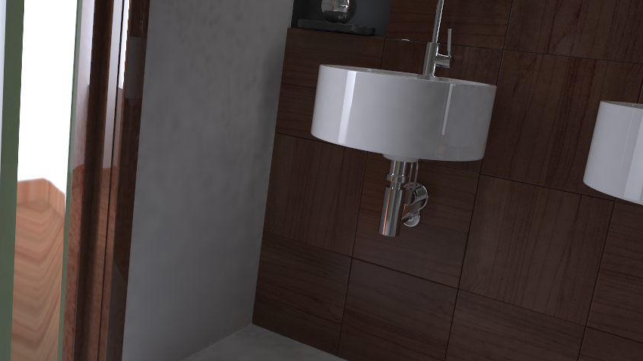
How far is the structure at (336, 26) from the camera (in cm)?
191.2
